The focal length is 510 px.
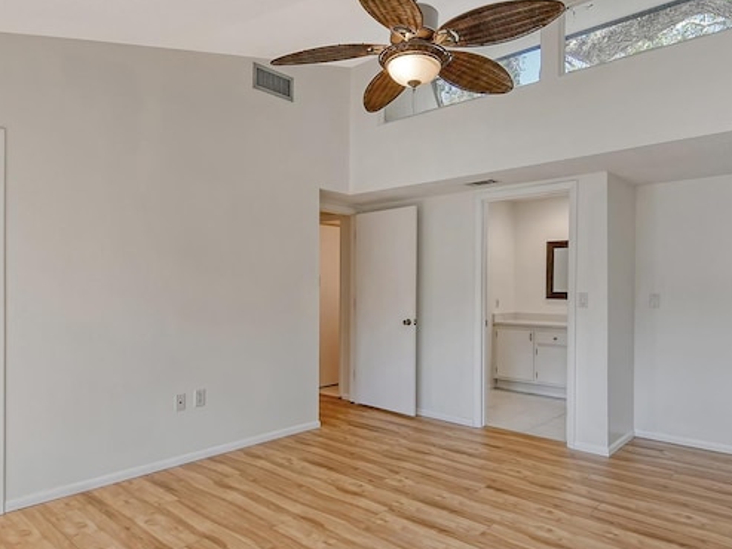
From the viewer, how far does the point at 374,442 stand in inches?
164

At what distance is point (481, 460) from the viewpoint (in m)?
3.75

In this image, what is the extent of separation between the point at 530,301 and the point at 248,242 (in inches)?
156

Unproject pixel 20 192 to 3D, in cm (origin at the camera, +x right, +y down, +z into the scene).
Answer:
(-199, -47, 285)

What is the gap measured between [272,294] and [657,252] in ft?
10.7

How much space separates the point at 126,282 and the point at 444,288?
9.36ft

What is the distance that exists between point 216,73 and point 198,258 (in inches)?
55.5

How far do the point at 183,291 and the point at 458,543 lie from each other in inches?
95.0

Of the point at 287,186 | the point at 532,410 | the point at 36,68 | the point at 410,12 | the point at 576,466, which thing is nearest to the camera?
the point at 410,12

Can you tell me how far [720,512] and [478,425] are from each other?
1.99m

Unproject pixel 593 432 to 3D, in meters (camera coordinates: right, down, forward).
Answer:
(1.76, 1.23, 3.97)

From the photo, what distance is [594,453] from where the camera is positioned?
3940 mm

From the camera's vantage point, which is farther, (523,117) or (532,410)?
(532,410)

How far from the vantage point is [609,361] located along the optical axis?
394cm

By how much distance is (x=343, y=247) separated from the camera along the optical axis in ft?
18.9

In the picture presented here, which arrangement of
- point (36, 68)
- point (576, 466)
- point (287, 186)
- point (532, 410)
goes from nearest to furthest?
point (36, 68) → point (576, 466) → point (287, 186) → point (532, 410)

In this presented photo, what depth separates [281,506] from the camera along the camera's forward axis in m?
2.91

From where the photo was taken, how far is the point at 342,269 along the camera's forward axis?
5746 millimetres

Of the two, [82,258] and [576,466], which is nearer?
[82,258]

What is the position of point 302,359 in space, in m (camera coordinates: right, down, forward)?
(-0.57, 0.76, 4.44)

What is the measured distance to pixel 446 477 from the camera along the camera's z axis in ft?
11.2

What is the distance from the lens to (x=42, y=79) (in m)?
2.96
